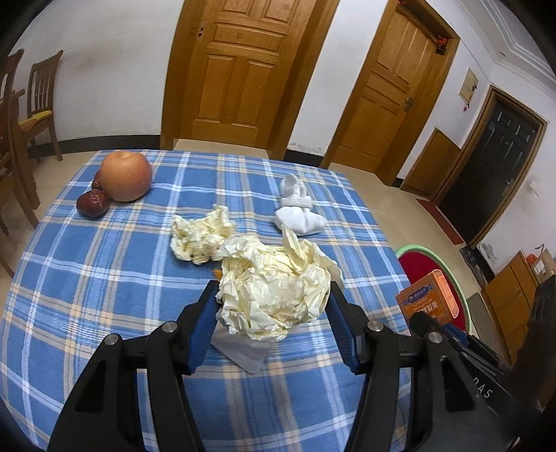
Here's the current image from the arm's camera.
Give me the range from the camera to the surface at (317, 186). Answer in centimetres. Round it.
I'd estimate 38cm.
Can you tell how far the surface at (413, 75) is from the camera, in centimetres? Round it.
136cm from the camera.
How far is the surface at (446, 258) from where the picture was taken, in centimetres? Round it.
The camera is 145cm from the surface at (446, 258).
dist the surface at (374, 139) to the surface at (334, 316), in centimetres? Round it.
Roughly 228cm in a straight line.
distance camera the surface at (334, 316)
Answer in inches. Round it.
4in from the camera.
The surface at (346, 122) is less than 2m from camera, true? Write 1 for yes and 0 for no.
1
